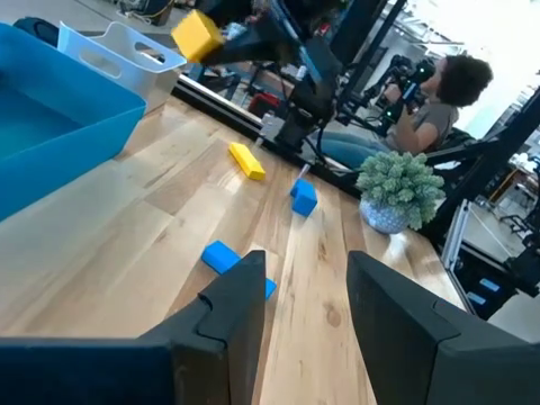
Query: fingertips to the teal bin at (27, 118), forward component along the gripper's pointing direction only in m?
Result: 0.306 metres
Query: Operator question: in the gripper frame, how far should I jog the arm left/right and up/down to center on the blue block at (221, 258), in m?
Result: Left: 0.067 metres; down: 0.111 metres
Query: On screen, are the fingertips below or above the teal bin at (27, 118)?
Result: Below
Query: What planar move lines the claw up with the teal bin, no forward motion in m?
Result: Left: 0.286 metres; up: 0.010 metres
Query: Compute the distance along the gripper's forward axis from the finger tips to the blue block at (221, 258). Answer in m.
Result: 0.215 metres
